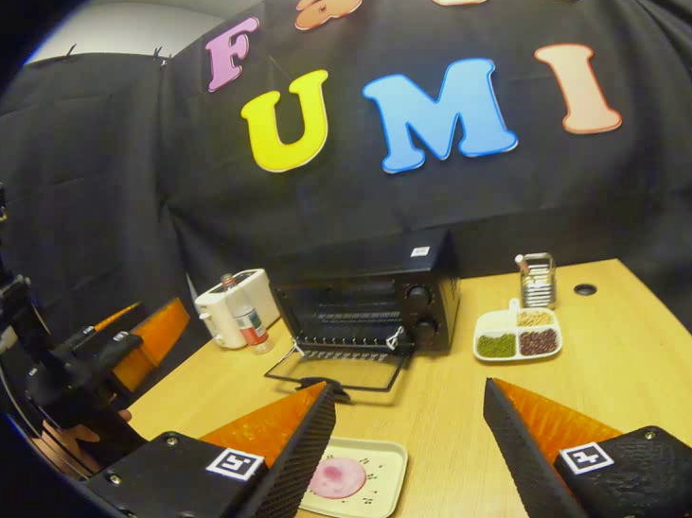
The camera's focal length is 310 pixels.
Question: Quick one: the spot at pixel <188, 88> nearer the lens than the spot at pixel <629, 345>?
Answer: Nope.

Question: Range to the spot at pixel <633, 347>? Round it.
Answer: 30 cm.

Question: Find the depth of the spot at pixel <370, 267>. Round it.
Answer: 55 cm.

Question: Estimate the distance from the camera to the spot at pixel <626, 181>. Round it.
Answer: 45 cm.

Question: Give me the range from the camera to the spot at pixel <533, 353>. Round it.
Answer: 39 cm.

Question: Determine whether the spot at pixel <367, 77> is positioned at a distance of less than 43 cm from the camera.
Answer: Nope.

